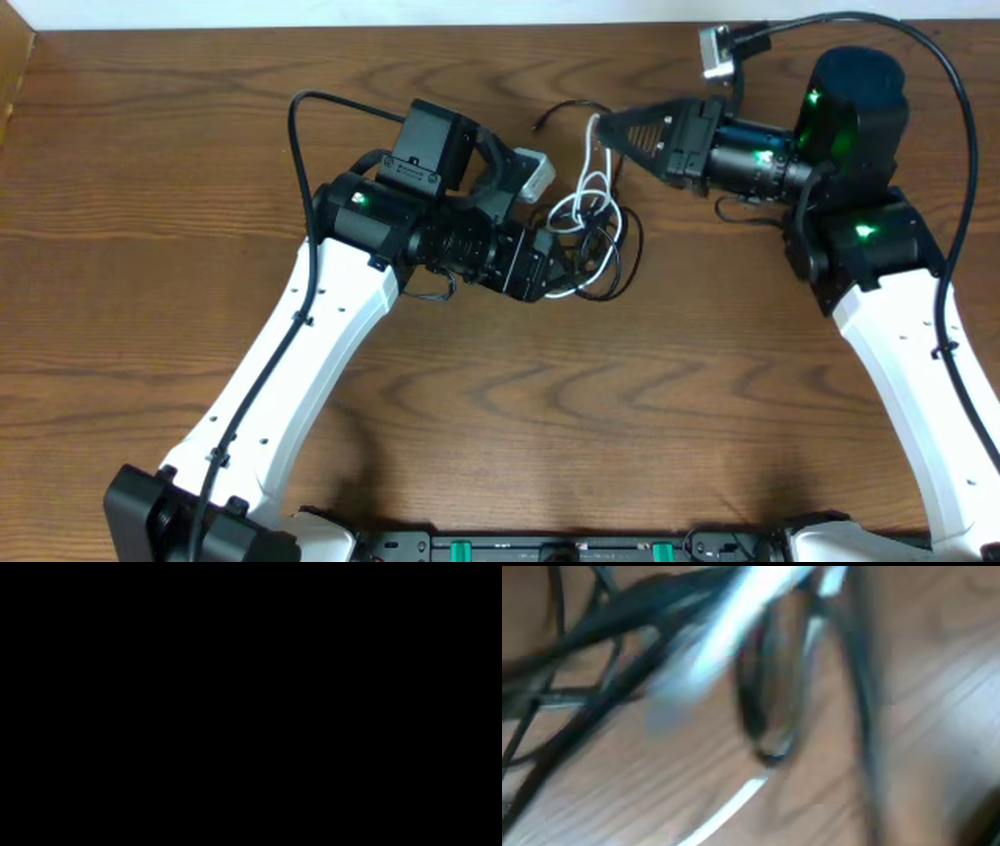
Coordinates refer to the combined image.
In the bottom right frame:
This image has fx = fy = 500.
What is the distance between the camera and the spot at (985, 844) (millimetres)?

448 mm

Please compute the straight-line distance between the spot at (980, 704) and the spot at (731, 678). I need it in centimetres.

27.3 cm

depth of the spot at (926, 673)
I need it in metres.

0.449 m

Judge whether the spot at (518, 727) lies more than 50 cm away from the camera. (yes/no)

no

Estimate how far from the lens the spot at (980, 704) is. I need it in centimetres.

48.5 cm

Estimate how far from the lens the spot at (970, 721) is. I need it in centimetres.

47.5 cm

